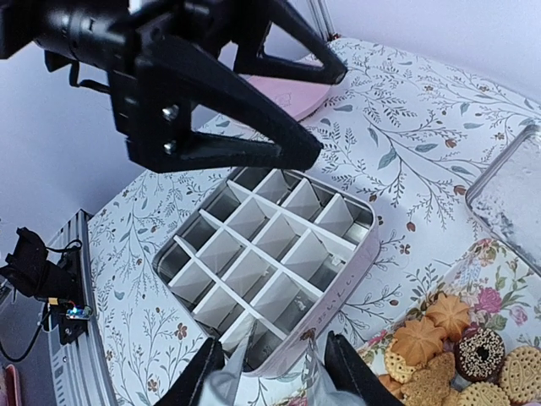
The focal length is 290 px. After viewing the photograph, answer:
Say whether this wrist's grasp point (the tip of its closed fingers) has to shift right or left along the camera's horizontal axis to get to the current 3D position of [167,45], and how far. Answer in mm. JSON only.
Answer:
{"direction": "left", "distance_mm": 39}

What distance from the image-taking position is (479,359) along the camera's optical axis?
0.525ft

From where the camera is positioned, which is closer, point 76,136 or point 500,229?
point 500,229

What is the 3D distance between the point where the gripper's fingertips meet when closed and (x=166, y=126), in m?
0.099

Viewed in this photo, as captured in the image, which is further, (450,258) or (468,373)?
(450,258)

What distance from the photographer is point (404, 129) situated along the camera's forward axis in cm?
35.3

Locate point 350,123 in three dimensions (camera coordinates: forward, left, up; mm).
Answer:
(397, -114, 113)

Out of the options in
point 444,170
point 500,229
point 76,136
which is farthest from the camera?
point 76,136

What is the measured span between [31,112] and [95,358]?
45.9 cm

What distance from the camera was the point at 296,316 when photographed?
10.17 inches

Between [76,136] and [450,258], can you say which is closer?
[450,258]

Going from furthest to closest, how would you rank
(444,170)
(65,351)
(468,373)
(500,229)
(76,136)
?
(76,136)
(65,351)
(444,170)
(500,229)
(468,373)

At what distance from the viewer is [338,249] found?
0.243 m

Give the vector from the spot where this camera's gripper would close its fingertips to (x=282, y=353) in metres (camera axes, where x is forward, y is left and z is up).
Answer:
(0.115, -0.008, -0.069)

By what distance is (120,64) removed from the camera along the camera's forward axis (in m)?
0.099

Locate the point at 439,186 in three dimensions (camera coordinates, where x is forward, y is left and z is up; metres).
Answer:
(0.285, -0.187, 0.016)

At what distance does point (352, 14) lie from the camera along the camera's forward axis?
20.94 inches

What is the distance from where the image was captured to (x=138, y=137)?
0.120 m

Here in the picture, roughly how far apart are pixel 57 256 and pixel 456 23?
0.883m

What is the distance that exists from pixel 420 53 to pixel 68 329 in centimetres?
78.4

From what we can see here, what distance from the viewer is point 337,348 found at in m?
0.084

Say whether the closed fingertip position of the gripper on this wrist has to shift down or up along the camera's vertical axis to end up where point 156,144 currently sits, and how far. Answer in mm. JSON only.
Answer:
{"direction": "up", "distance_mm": 78}

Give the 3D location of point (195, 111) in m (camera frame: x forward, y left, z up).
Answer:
(0.580, 0.161, 0.191)

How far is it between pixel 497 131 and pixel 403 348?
299 mm

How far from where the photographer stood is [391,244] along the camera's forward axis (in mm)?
271

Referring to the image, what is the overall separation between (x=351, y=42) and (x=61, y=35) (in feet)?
1.921

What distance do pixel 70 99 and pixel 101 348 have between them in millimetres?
448
